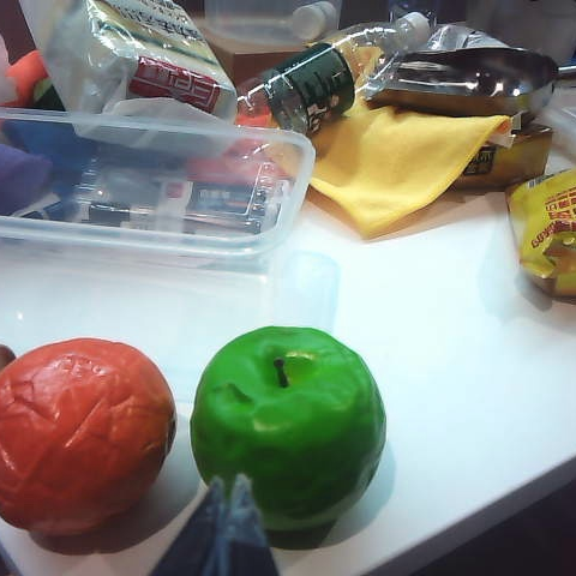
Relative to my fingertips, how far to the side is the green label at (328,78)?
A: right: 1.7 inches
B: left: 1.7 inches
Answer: A
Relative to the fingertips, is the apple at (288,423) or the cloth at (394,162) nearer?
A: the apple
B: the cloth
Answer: A
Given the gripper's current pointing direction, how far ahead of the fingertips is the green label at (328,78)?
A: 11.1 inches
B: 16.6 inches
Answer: B
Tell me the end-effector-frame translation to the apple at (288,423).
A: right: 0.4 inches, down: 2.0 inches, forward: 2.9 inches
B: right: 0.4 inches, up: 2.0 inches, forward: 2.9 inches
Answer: A
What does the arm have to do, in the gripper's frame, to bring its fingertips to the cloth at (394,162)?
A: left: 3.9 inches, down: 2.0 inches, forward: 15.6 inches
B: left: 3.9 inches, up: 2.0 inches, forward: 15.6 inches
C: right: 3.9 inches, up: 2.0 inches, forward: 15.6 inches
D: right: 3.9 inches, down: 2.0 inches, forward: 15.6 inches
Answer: D
